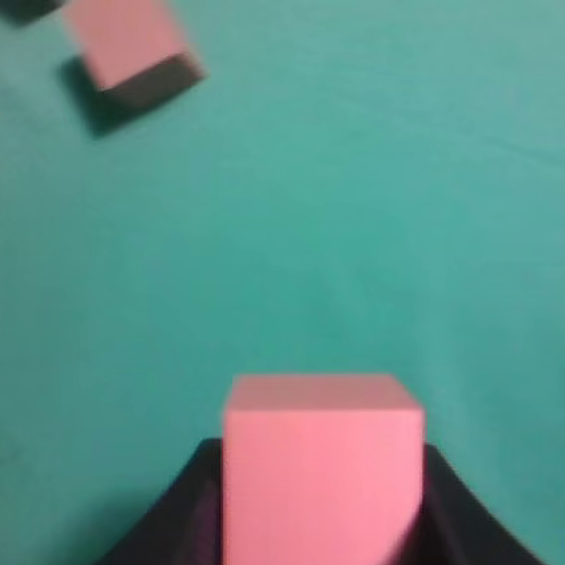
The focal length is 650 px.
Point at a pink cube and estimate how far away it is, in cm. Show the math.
Pixel: (322, 450)
Opposite edges: (223, 493), (421, 493)
Span in the image = 421 − 223 = 198 px
Actual span ≈ 2.9 cm
Depth = focal length × actual span ÷ span in the image = 650 × 2.9 ÷ 198 = 9.5 cm
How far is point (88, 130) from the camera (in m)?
0.248
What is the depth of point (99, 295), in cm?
25.0
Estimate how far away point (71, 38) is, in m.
0.248
